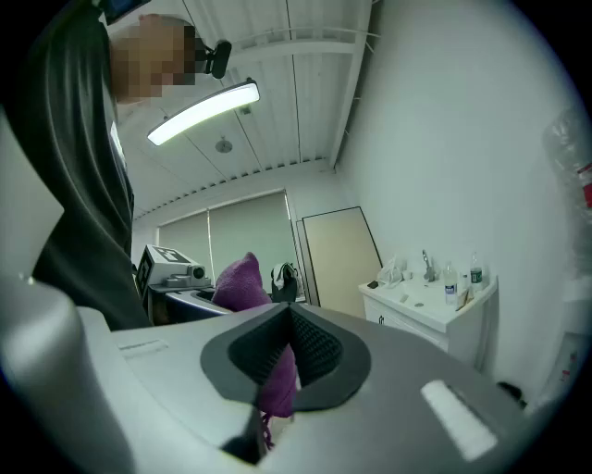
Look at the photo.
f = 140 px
Question: How much distance separates the camera from the surface at [306, 299]?
Options: 1.62 metres | 2.38 metres
Answer: 2.38 metres

Question: Estimate the depth separation of the surface at [315, 211] relative to the surface at [287, 116].
Options: 0.56 metres | 1.00 metres
Answer: 1.00 metres

Question: Guess how far the surface at [397, 282] is from the lens.
Options: 1.85 metres | 1.11 metres
Answer: 1.11 metres

Question: is the surface at [414, 162] closer than 2 metres to the camera
Options: Yes | No
Answer: Yes

Question: How far apart are the surface at [315, 211] and the surface at [287, 116] in real space, point to point?
Options: 1.59 metres | 2.29 metres
Answer: 1.59 metres

Question: Estimate the distance from the camera to the surface at [231, 140].
Options: 1.21 metres | 1.70 metres
Answer: 1.70 metres

Question: Need depth of the surface at [217, 254] from the camera.
Options: 1.88 metres | 1.31 metres | 3.84 metres | 2.68 metres
Answer: 2.68 metres

